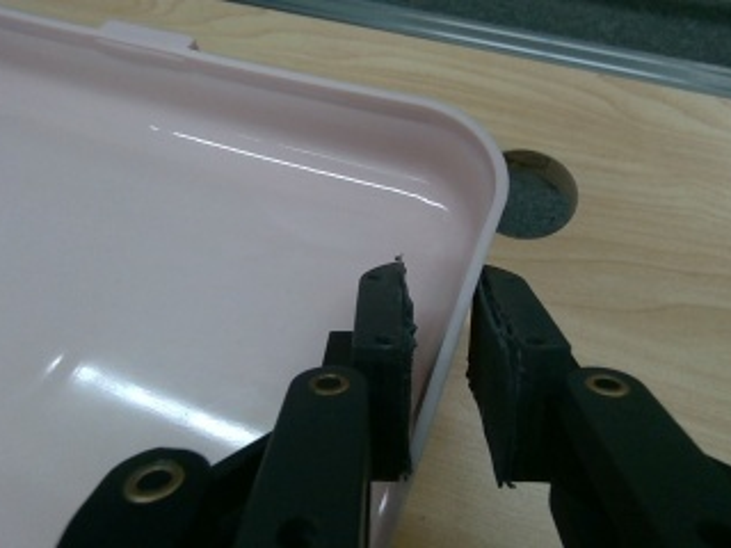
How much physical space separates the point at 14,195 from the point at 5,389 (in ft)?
0.235

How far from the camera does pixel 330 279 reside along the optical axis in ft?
0.495

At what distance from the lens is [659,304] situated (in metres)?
0.195

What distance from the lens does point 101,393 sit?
140 mm

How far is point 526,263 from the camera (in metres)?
0.210

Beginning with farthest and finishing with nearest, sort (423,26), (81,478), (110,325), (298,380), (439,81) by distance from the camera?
(423,26) → (439,81) → (110,325) → (81,478) → (298,380)

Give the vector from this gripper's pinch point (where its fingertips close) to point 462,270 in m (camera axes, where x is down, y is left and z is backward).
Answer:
(-0.009, -0.010, -0.018)

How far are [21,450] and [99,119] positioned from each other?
0.114m

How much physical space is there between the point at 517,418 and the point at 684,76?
115.1cm

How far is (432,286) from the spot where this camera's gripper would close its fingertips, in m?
0.029

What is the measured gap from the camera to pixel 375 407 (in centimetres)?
7.7

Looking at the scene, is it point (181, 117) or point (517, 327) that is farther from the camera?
point (181, 117)

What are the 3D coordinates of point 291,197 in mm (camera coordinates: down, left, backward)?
(-25, 24, -166)

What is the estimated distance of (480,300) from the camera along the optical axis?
9.3 centimetres

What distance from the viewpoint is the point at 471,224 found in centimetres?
14.1

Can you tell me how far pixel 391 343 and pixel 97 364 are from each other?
0.352 ft

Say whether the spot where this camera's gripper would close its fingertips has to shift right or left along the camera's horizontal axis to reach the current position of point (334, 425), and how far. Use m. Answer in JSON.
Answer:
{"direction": "left", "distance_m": 0.019}

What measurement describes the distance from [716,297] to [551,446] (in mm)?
166

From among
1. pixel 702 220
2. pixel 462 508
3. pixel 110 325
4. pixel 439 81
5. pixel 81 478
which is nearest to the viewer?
pixel 81 478

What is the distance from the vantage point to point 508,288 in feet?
0.306

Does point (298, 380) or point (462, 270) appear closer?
point (298, 380)

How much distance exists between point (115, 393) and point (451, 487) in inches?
4.60

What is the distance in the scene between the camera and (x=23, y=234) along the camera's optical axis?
172 millimetres

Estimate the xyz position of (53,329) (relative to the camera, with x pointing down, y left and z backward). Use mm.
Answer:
(17, 94, -154)

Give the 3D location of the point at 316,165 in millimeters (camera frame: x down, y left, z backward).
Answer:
(-36, 16, -167)

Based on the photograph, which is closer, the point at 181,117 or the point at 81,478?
the point at 81,478

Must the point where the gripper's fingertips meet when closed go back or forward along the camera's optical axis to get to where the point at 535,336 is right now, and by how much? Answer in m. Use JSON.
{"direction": "back", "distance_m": 0.035}
